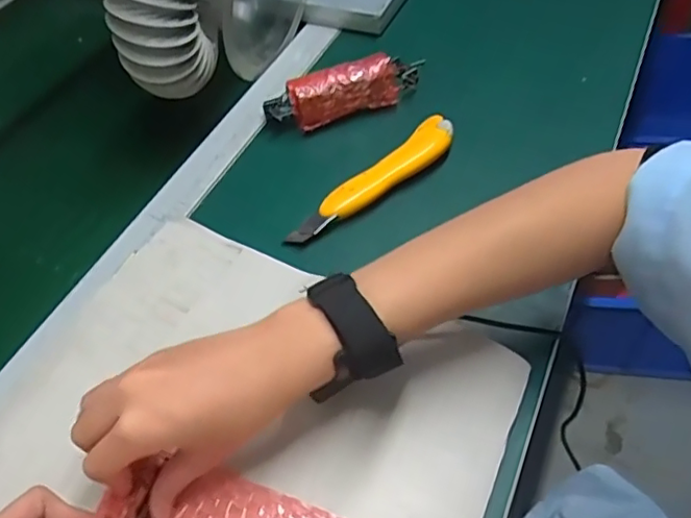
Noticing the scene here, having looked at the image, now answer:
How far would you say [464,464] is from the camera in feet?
1.18

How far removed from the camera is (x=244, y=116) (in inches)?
22.49

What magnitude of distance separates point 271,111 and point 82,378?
0.28 metres

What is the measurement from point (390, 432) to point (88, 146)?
41.0cm

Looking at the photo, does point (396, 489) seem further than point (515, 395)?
No

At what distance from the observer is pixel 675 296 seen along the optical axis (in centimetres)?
31.1

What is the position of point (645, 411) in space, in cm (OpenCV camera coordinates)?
(55.3, 28.1, 116.8)

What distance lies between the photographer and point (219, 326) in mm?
433

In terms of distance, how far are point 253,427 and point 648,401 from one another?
1.08 m

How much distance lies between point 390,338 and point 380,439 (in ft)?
0.28

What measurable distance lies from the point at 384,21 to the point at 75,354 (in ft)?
1.49

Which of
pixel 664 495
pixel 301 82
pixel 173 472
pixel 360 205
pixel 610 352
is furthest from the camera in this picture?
pixel 610 352

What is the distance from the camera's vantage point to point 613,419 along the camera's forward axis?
45.67 inches

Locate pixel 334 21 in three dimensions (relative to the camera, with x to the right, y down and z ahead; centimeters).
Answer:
(-1.3, -26.0, 66.8)

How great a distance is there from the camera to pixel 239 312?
44.2cm

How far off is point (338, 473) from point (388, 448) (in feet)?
0.11

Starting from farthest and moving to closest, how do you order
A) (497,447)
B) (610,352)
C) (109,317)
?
(610,352), (109,317), (497,447)

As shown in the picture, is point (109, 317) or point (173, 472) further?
point (109, 317)

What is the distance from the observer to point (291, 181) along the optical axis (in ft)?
1.72

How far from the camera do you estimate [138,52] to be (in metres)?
0.46

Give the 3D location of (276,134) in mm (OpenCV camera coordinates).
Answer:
(-63, -113, 551)

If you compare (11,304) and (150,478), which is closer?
(150,478)

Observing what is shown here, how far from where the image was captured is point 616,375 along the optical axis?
1.23 m
